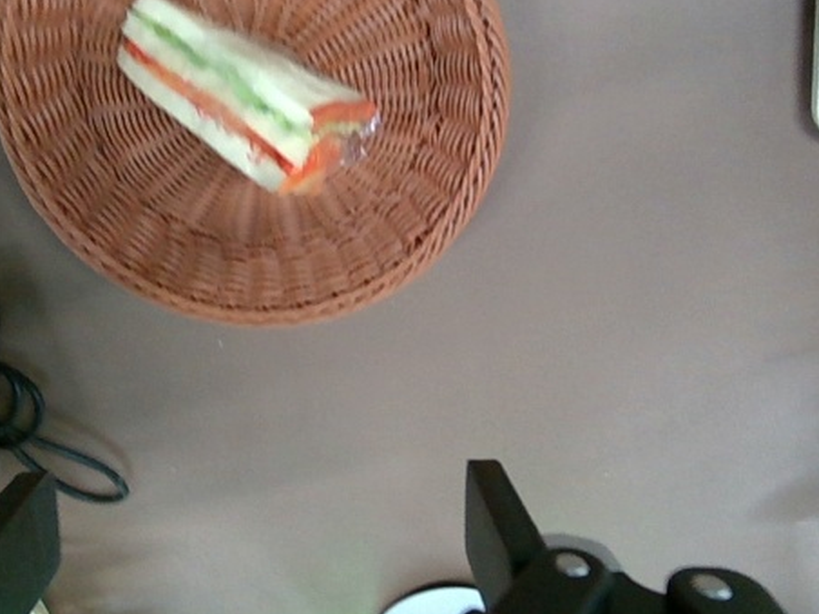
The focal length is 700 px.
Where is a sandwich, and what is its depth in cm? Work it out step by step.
Pixel: (247, 93)
Opposite edges: (212, 149), (265, 46)
Apparent span = √((265 − 212)² + (149 − 46)²) = 116 px
True span ≈ 6.7 cm
Distance from the camera = focal length × true span / apparent span = 700 × 6.7 / 116 = 40.4 cm
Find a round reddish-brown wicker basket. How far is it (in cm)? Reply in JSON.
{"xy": [138, 245], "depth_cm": 45.2}
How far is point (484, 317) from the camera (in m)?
0.524
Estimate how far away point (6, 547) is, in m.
0.118
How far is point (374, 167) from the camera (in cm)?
46.0
